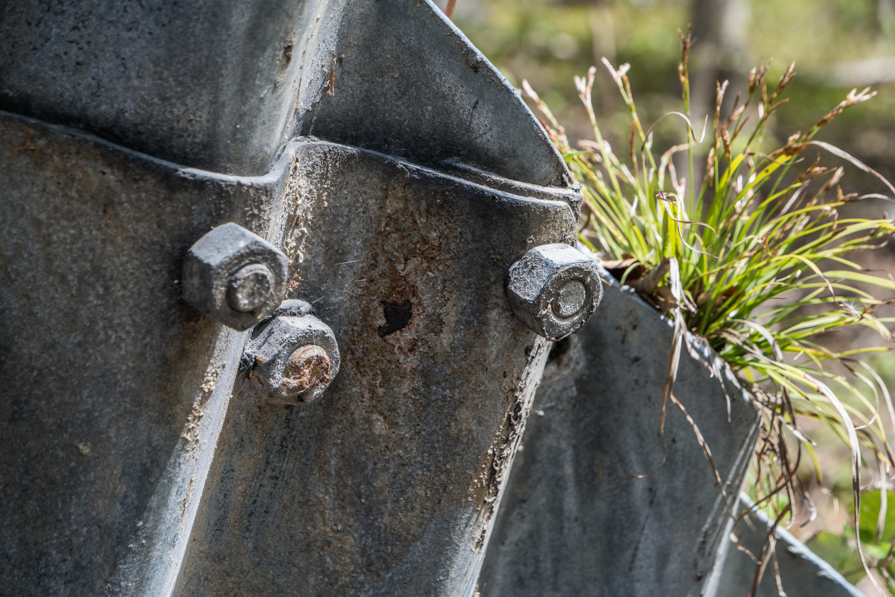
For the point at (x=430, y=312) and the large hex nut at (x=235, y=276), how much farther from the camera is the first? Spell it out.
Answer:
seven centimetres
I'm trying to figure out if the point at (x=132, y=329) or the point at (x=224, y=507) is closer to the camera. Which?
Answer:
the point at (x=132, y=329)
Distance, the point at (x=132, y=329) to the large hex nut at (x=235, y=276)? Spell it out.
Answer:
four centimetres
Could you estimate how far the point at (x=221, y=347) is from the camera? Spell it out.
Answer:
thirty-seven centimetres
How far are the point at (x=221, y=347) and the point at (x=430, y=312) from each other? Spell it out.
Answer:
nine centimetres
